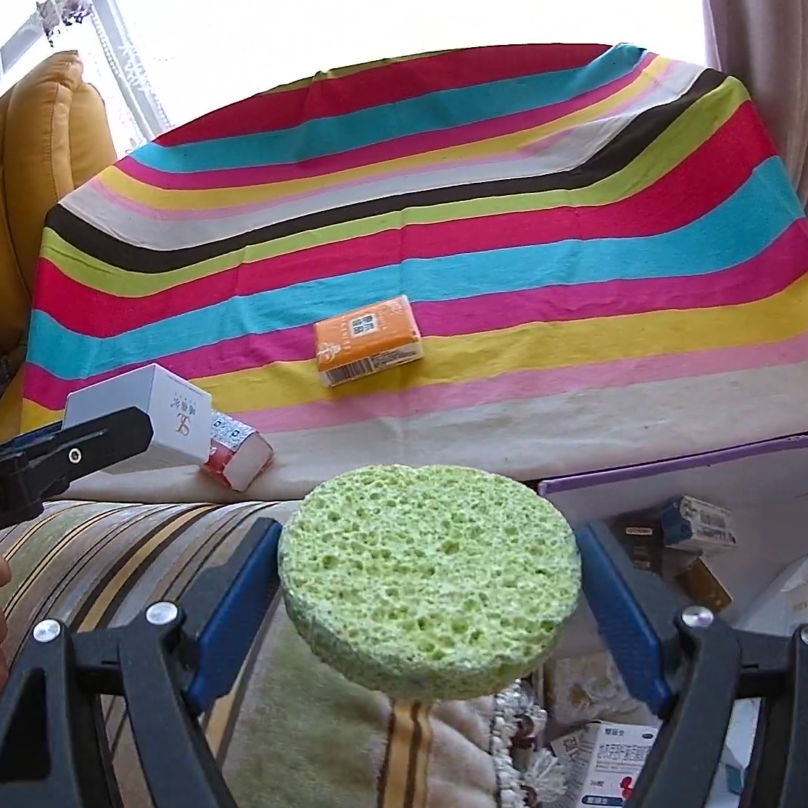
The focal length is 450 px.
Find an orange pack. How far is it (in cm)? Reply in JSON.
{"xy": [378, 336], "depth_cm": 30.7}
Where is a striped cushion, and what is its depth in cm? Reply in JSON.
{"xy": [322, 752], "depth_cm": 10.8}
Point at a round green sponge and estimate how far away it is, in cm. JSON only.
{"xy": [431, 582], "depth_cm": 9.7}
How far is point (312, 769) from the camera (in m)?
0.103
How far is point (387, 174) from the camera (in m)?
0.542
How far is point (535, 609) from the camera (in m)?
0.091
